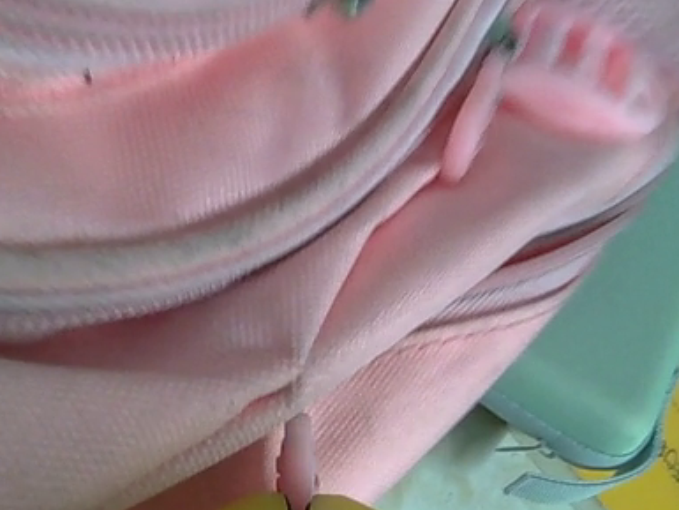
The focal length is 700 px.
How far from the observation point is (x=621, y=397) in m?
0.243

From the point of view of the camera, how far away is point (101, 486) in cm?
9.1

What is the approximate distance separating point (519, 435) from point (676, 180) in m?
0.123

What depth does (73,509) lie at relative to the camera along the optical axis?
0.089 metres

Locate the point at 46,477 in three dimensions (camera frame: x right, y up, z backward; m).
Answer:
(-0.039, -0.029, -0.088)

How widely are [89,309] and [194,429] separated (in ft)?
0.080

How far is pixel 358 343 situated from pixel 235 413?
2.3cm

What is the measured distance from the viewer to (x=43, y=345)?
101 millimetres

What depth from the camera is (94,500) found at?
0.091 metres

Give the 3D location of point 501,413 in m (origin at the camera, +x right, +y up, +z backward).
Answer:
(0.059, -0.058, -0.254)

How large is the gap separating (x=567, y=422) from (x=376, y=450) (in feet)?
0.472

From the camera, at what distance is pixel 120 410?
0.306ft

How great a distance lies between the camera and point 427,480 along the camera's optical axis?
25.6 cm

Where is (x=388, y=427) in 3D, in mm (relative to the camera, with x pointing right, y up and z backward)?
(9, -30, -121)

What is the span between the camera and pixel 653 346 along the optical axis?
0.835 ft

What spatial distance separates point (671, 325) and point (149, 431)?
22.3cm

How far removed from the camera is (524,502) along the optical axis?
0.287 m
